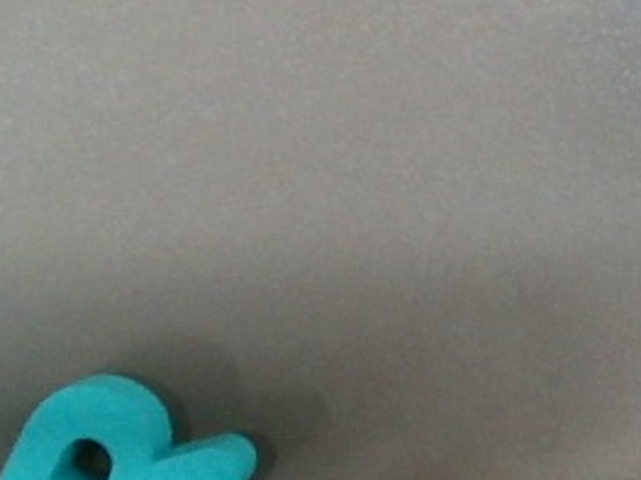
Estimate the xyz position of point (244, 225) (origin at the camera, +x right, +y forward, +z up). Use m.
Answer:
(-0.011, 0.155, 0.002)

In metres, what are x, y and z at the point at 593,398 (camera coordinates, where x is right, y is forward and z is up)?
(0.043, 0.146, -0.025)

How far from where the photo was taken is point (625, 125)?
140 millimetres

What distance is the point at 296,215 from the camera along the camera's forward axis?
153 mm

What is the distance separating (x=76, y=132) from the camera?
15.9cm

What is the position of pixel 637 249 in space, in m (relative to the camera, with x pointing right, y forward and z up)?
(0.049, 0.142, -0.002)

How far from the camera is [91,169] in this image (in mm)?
159

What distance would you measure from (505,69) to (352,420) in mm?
61

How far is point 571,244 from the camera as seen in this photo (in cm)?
14.4

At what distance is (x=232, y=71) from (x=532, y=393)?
6.9cm

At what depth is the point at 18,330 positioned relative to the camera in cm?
16.4

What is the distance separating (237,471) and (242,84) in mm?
60

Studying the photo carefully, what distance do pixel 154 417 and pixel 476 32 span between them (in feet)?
0.257

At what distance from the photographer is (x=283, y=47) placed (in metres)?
0.150

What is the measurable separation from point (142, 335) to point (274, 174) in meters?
0.034

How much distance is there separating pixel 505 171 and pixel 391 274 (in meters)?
0.024

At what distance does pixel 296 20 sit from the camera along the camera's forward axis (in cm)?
14.9

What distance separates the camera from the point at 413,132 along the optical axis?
0.483 feet
